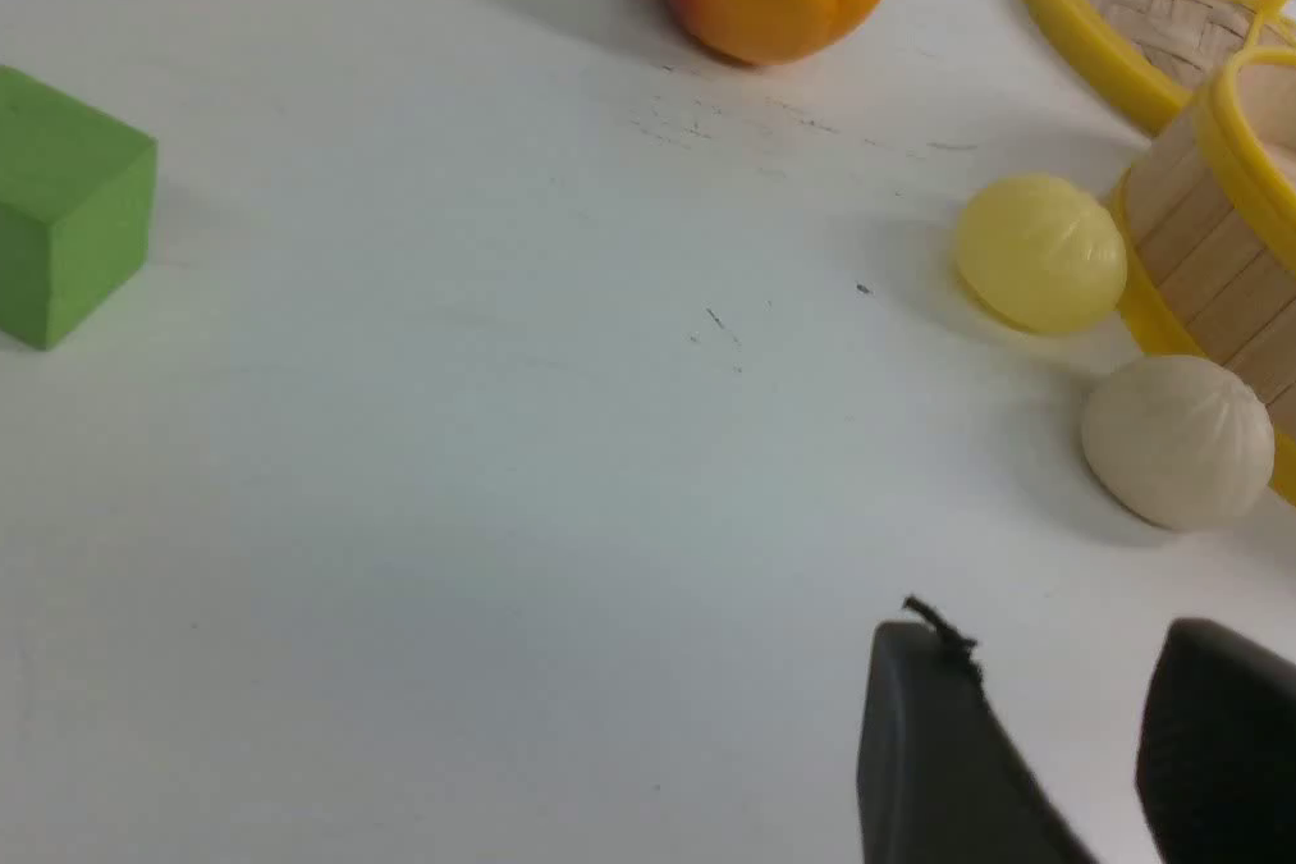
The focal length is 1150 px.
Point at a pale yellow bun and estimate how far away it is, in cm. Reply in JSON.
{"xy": [1042, 255], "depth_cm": 34.9}
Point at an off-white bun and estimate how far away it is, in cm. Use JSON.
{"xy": [1177, 440], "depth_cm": 31.2}
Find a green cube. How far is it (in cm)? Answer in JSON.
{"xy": [15, 202], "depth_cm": 21.0}
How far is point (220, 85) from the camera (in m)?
0.305
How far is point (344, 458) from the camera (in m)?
0.240
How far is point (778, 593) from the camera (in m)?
0.259
